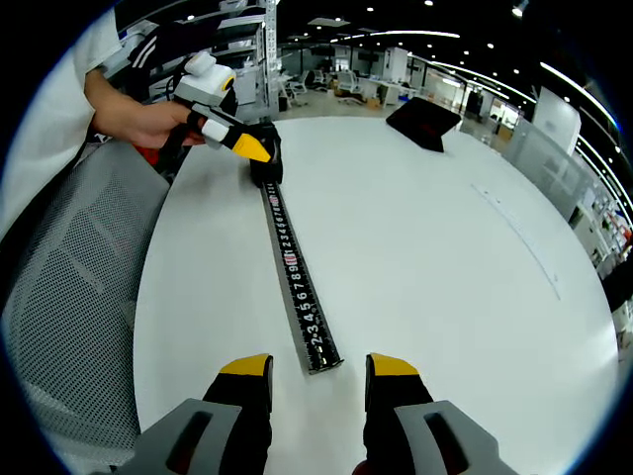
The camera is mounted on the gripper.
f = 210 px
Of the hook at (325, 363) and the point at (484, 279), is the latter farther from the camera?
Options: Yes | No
Yes
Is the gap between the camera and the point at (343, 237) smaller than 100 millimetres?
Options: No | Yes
No
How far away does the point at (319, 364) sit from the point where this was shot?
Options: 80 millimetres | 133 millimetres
133 millimetres
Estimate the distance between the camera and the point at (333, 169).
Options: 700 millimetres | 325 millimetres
325 millimetres
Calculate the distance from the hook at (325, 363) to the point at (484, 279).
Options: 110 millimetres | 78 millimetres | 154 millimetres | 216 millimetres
216 millimetres
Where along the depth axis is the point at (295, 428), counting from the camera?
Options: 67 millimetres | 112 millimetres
112 millimetres
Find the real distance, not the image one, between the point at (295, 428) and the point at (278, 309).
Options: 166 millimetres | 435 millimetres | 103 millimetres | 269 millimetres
103 millimetres
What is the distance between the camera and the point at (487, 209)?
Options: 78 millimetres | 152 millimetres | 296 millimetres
296 millimetres
